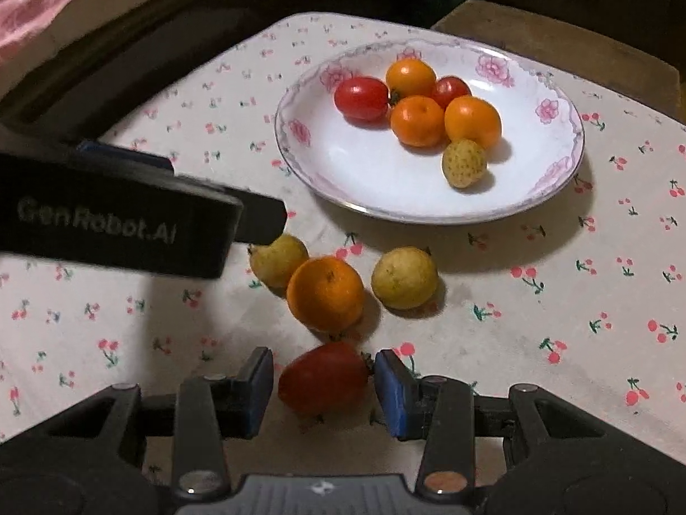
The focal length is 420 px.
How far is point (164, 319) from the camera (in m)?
0.213
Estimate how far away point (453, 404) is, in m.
0.084
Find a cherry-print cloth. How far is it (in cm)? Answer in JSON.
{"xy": [654, 293], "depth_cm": 16.8}
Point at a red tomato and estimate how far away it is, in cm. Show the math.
Location: (322, 377)
Edges: (282, 401), (366, 363)
Span in pixels = sqrt((366 - 282)**2 + (401 - 363)**2) = 92 px
Real span ~ 3.3 cm
Depth = focal length * real span / span in pixels = 420 * 3.3 / 92 = 15.1 cm
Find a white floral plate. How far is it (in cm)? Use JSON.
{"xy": [374, 175], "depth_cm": 24.0}
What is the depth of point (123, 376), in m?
0.197
